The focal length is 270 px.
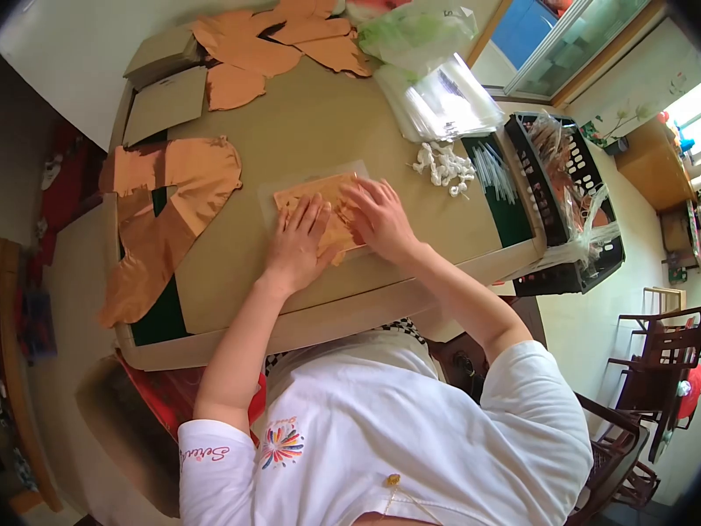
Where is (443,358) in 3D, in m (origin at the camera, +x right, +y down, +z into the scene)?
(0.300, 0.306, 0.793)

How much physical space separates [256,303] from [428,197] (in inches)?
13.56

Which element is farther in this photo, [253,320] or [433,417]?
[253,320]

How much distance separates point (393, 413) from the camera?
263 mm

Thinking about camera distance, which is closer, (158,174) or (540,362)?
(540,362)

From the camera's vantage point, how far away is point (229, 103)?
442 mm

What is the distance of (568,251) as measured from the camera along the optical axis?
1.435 feet

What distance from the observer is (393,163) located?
455 mm

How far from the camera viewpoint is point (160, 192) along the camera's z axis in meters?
0.410

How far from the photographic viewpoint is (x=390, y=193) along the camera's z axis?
403mm

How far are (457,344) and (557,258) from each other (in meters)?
0.445

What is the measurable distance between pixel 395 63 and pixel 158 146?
0.536 metres

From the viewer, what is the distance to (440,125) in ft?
1.530

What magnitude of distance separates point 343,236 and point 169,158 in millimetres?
383

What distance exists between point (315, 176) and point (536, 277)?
0.612 meters

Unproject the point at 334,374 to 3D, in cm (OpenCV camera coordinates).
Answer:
(-2.2, 16.5, 37.4)

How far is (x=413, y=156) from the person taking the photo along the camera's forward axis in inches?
18.28

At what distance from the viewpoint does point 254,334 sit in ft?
1.100

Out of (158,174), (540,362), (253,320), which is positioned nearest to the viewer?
(540,362)

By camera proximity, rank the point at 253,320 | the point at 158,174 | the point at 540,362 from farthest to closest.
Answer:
the point at 158,174 → the point at 253,320 → the point at 540,362

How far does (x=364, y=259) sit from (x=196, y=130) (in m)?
0.417

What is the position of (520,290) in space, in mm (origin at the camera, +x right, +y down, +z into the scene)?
(489, 79, 661)
